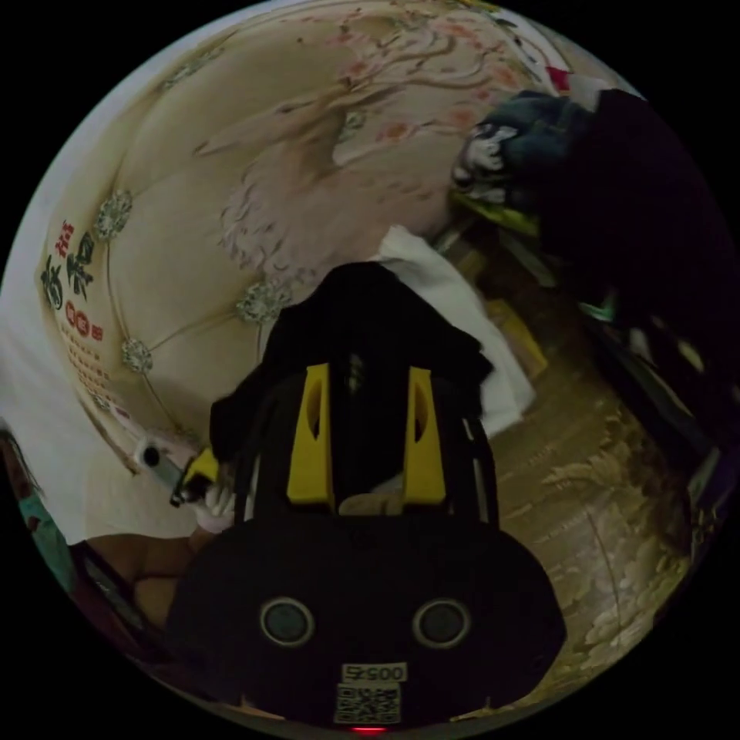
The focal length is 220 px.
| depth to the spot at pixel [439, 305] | 0.32 m. |
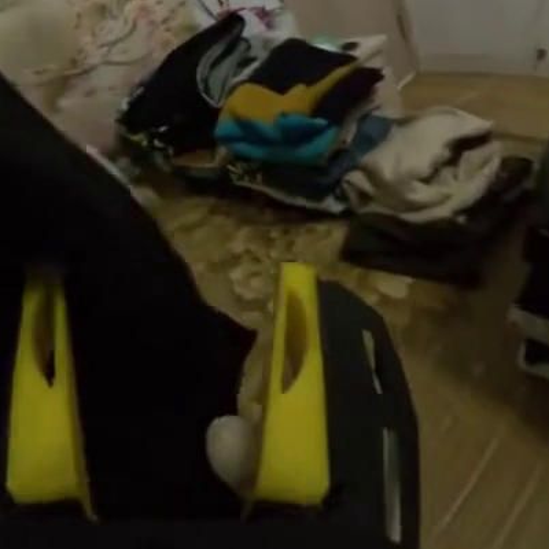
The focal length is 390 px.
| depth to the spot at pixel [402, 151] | 0.93 m. |
